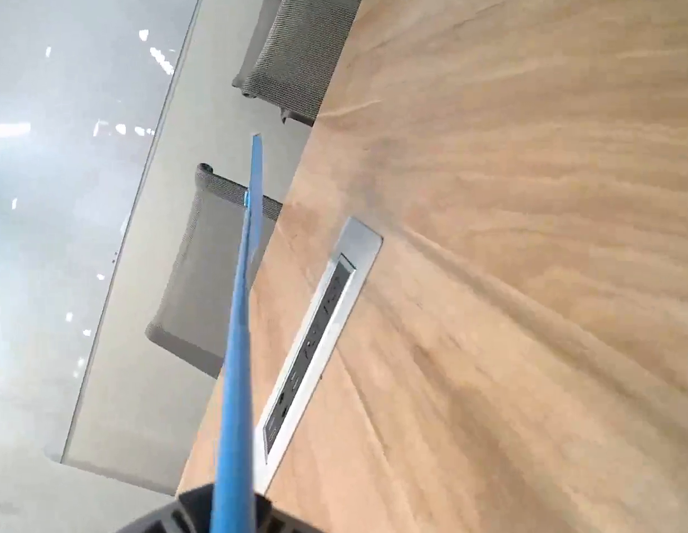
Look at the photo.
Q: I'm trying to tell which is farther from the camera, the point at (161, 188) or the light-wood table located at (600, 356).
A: The point at (161, 188).
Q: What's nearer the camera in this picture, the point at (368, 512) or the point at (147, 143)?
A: The point at (368, 512).
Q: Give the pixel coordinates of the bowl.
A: Not in this picture.
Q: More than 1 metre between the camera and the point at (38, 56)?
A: Yes.
